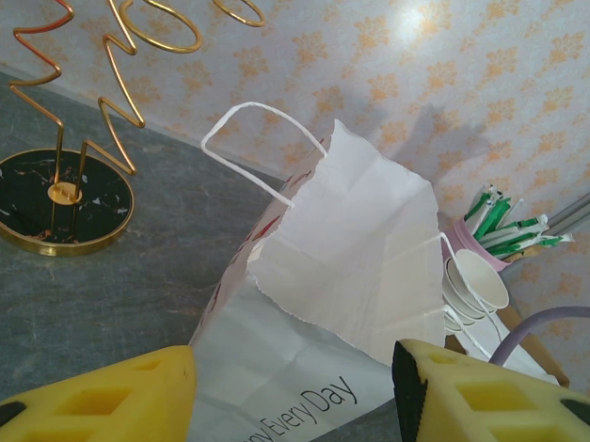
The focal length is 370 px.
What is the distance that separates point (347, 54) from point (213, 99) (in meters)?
0.233

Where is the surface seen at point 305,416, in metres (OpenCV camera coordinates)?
(0.007, 0.135, 0.253)

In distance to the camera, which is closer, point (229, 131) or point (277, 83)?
point (277, 83)

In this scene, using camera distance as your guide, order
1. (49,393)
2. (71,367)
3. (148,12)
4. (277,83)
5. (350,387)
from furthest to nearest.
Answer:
(277,83), (148,12), (71,367), (350,387), (49,393)

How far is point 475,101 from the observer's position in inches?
25.33

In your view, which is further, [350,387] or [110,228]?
[110,228]

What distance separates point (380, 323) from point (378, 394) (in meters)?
0.076

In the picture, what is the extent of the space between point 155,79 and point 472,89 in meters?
0.530

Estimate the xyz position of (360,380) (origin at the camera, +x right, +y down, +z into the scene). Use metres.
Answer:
(0.038, 0.091, 0.210)

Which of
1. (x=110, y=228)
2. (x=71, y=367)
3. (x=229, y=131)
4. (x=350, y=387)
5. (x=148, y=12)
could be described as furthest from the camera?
(x=229, y=131)

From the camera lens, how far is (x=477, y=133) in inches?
27.25

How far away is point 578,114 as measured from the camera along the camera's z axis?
0.666 meters

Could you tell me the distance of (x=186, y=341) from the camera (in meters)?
0.420

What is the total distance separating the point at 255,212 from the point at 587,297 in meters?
0.719

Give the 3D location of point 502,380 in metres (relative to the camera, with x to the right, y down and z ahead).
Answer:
(0.039, 0.030, 0.069)

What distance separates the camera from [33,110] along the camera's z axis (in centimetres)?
52.2

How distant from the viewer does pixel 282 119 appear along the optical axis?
2.162 feet

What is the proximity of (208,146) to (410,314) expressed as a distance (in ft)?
1.733

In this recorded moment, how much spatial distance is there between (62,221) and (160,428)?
0.425 m

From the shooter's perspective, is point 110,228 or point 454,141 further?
point 454,141

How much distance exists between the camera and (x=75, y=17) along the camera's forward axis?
0.529m

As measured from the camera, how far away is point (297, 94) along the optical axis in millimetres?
626

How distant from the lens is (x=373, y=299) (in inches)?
12.40
